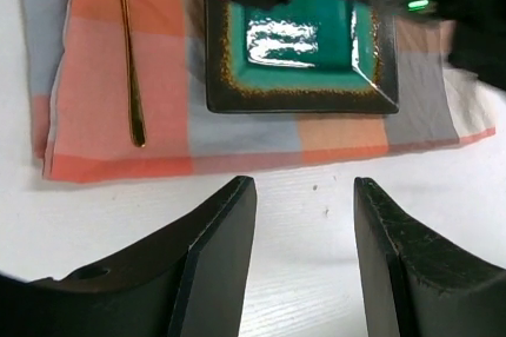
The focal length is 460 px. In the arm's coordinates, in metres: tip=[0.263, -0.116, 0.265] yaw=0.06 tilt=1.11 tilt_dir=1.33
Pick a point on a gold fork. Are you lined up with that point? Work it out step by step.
Gold fork: pixel (126, 22)
Spot straight below the gripper: (149, 194)
Error right in the picture ≈ -0.026 m
Error up in the picture ≈ 0.134 m
Picture right, in the arm's axes = (cos(yaw), sin(yaw)) = (cos(0.06), sin(0.06)) = (0.998, 0.060)
Picture up, in the arm's axes = (-sin(yaw), cos(yaw)) = (-0.060, 0.998)
Move = error right * picture right + error up * picture up = -0.026 * (0.998, 0.060) + 0.134 * (-0.060, 0.998) = (-0.034, 0.132) m
Target = tip + move = (0.263, -0.116) + (-0.034, 0.132) = (0.229, 0.016) m
Distance to move = sqrt((-0.034)^2 + 0.132^2) = 0.136 m
Lined up (within 0.02 m)? 0.136 >= 0.02, so no
